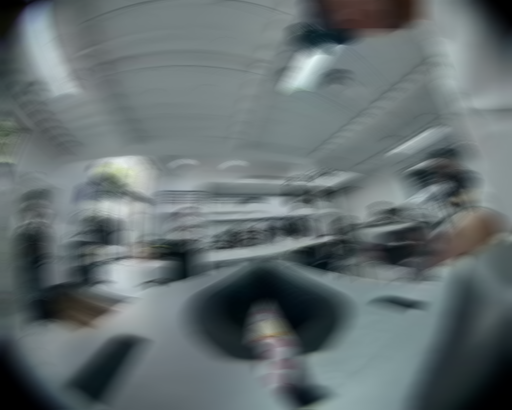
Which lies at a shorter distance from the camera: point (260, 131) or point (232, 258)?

point (232, 258)

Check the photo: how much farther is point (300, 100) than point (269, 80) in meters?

0.27 m

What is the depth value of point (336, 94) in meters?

1.24 m

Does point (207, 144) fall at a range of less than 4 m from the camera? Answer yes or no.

yes

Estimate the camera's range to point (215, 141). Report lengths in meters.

2.01 m

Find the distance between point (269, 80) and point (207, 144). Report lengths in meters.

1.36 m

